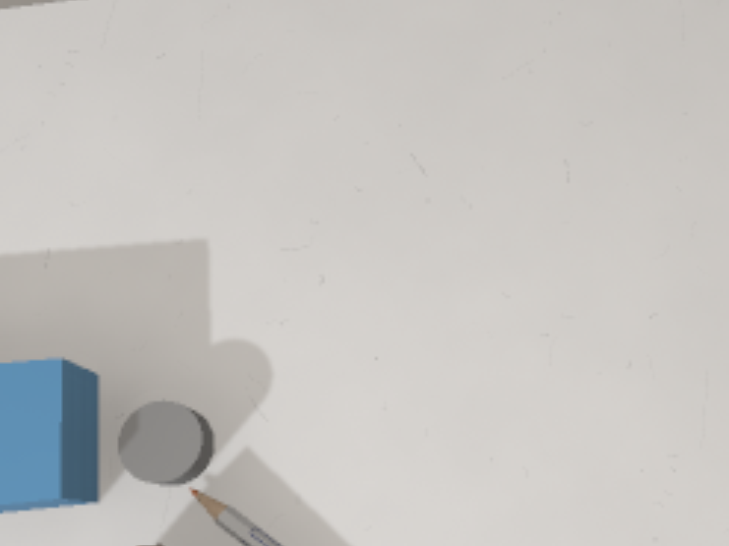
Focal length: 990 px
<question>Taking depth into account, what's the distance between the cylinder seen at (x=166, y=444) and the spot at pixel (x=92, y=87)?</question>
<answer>Roughly 16.3 cm.</answer>
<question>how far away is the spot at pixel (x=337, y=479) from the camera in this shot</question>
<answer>Roughly 40.2 cm.</answer>
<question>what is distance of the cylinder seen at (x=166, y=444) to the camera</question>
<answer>Roughly 39.1 cm.</answer>
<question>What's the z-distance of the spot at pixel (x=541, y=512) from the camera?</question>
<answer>Roughly 39.1 cm.</answer>
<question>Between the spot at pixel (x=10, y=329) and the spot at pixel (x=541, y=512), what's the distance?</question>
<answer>Roughly 22.5 cm.</answer>
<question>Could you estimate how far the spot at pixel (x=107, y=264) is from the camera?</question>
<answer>Roughly 43.3 cm.</answer>
